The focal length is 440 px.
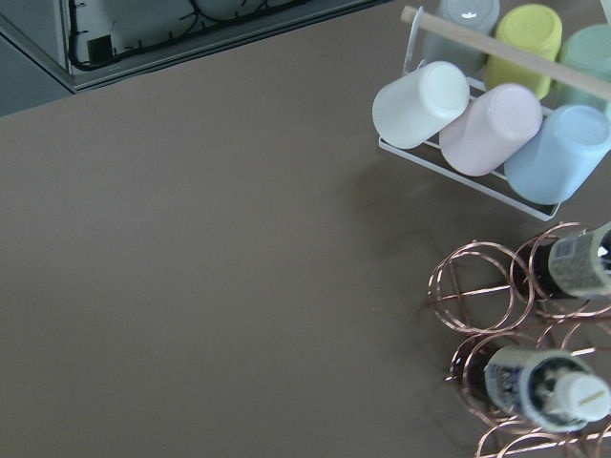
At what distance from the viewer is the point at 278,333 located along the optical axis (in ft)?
1.719

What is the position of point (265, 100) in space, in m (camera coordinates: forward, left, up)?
(0.602, 0.054, 0.178)

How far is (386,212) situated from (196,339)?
0.907 ft

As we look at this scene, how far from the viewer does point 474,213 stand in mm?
523

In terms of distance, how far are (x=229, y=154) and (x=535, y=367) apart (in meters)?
0.426

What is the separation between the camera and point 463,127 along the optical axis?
15.50 inches

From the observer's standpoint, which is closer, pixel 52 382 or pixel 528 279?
pixel 528 279

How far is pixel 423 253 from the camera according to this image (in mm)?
524

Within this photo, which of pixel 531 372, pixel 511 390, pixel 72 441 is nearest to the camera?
pixel 531 372

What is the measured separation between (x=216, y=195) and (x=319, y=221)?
5.54 inches

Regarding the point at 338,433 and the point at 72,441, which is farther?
the point at 72,441

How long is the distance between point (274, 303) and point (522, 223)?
30.4 cm

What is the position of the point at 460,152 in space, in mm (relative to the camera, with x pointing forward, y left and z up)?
(405, -141, 73)

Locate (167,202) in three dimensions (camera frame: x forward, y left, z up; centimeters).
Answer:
(58.5, 18.2, 3.8)

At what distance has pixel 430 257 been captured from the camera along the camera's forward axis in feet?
1.713

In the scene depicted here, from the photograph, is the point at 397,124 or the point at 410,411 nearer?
the point at 397,124

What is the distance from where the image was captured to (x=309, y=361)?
0.512 metres

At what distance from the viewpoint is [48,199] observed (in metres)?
0.609

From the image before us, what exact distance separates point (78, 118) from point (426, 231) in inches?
19.94

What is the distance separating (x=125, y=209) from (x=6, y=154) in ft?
0.700

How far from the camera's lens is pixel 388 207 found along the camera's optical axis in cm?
54.3

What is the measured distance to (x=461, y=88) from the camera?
0.385m

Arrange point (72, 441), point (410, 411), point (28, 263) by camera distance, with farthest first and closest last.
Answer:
point (28, 263) > point (72, 441) > point (410, 411)
